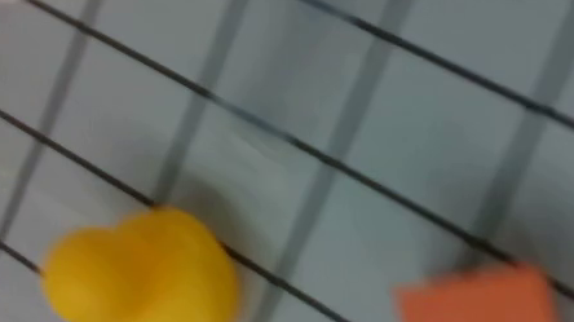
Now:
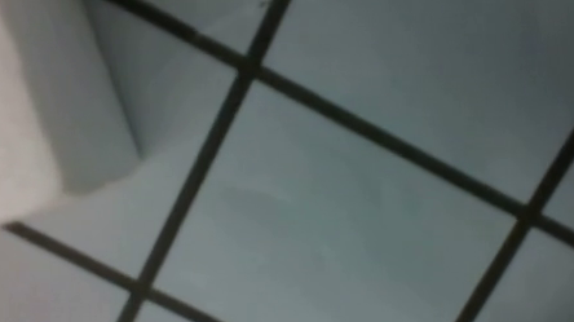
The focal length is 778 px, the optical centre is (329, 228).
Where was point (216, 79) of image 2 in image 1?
out of view
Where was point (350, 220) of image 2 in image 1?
[188, 10]
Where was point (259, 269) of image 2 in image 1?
[146, 41]
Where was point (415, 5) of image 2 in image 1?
out of view
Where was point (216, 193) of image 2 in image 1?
[128, 2]
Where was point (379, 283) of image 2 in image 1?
[202, 43]
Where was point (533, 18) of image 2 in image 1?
out of view
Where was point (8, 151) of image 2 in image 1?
out of view
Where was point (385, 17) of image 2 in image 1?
out of view
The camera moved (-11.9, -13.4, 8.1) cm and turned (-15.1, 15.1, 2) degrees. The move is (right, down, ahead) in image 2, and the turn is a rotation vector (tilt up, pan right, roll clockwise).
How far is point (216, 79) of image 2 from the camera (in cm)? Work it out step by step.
Same point in image 1: out of view, so can't triangulate
Depth by eye ~ 13.0 cm
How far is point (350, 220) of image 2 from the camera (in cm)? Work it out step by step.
Same point in image 1: (188, 10)
Lens distortion: small
Without the rotation = (188, 10) rotated by (15.1, -15.1, -2) degrees = (-89, -261)
Shift in y = -261 - 220 = -481 px
Pixels from centre = -261 - 228 = -489 px
Depth = (focal length * move down - pixels from centre * move ahead) / shift = (778 * (-13.4) - (-489) * 8.1) / (-481) = (-10425.2 - (-3960.9)) / (-481) = -6464.3 / (-481) = 13.4 cm
